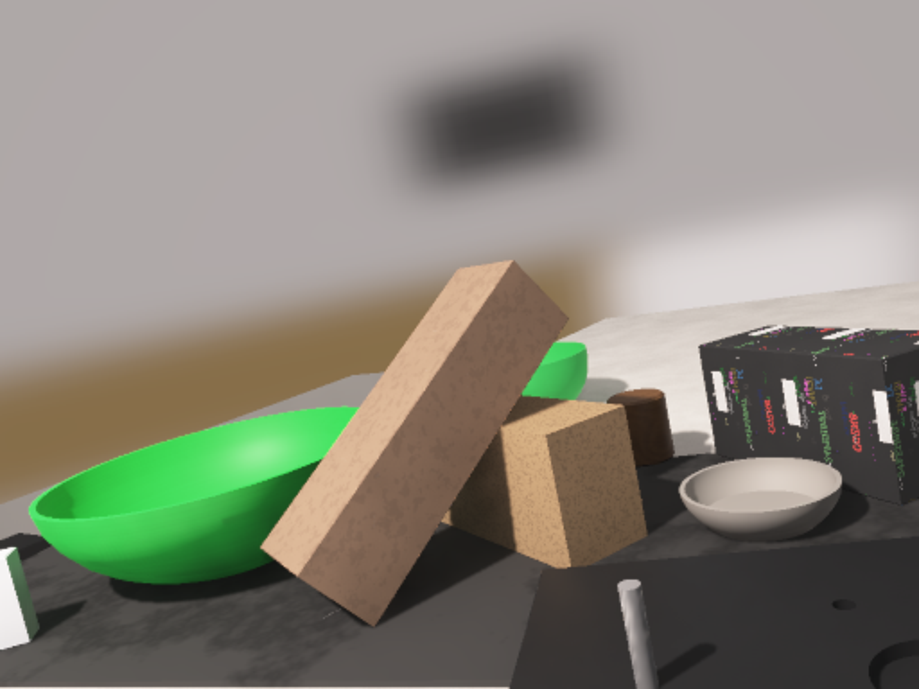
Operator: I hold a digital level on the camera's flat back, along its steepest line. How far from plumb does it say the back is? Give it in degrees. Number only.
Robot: 7
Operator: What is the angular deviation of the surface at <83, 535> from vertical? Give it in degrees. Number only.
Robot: 14
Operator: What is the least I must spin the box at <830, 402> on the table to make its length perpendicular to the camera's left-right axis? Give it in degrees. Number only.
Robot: 19
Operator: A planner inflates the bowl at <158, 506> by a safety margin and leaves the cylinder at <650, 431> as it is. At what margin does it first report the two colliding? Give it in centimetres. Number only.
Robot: 13
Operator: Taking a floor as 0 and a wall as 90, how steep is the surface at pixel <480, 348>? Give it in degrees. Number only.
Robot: 90
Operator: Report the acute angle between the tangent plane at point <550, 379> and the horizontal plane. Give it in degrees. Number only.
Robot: 83
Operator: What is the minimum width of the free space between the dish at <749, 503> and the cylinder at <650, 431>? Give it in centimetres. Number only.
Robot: 7
